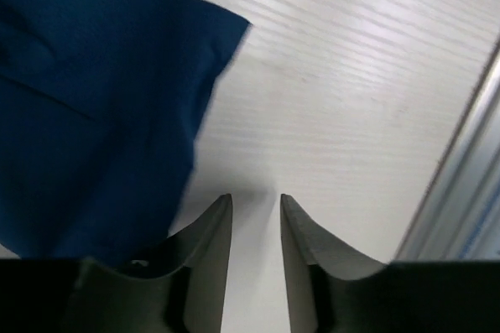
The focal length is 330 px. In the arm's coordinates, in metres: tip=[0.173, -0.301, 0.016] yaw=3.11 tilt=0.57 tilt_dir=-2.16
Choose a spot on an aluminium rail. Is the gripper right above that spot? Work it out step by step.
Aluminium rail: pixel (483, 169)
Spot straight below the gripper: (248, 192)
Error right in the picture ≈ 0.163 m
Error up in the picture ≈ -0.013 m (as if seen from straight overhead; perspective puts the point's pixel above the landing spot)
Picture right, in the arm's axes = (cos(yaw), sin(yaw)) = (cos(3.11), sin(3.11)) = (-1.000, 0.032)
Picture up, in the arm's axes = (-sin(yaw), cos(yaw)) = (-0.032, -1.000)
Move = error right * picture right + error up * picture up = 0.163 * (-1.000, 0.032) + (-0.013) * (-0.032, -1.000) = (-0.163, 0.018) m
Goal = tip + move = (0.173, -0.301) + (-0.163, 0.018) = (0.010, -0.283) m
Distance to move = sqrt((-0.163)^2 + 0.018^2) = 0.164 m
Lined up (within 0.02 m)? 0.164 >= 0.02, so no
